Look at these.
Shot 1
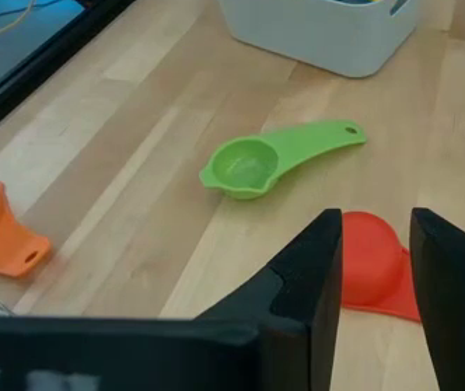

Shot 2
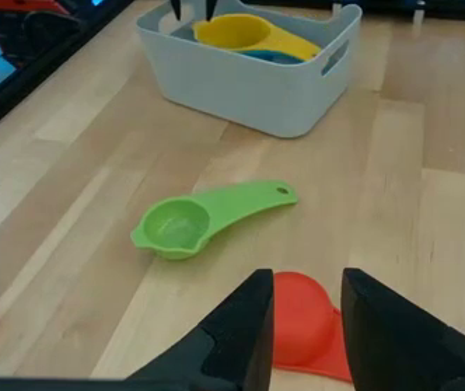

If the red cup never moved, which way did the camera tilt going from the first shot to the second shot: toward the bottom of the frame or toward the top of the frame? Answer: toward the top of the frame
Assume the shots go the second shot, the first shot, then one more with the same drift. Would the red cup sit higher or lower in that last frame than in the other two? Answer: higher
